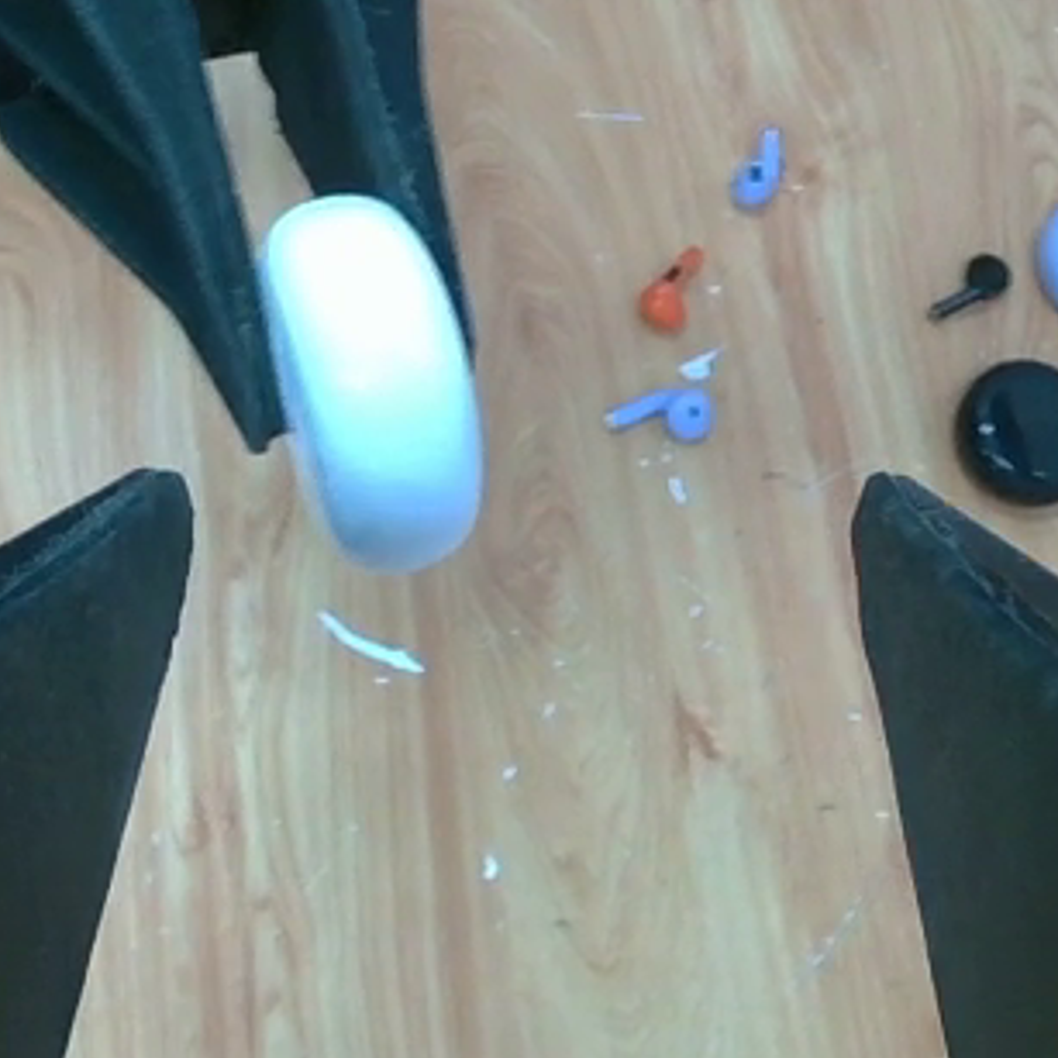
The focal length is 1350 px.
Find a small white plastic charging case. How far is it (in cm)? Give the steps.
Position in the image: (360, 315)
Endpoints: (337, 198), (415, 569)
Apparent size = √((415 - 337)² + (569 - 198)²) = 379 px
True size ≈ 4.7 cm
Depth = focal length · true size / apparent size = 1350 · 4.7 / 379 = 16.7 cm
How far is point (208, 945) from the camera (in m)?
0.36
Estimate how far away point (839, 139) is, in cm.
48.0
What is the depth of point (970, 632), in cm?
11.0
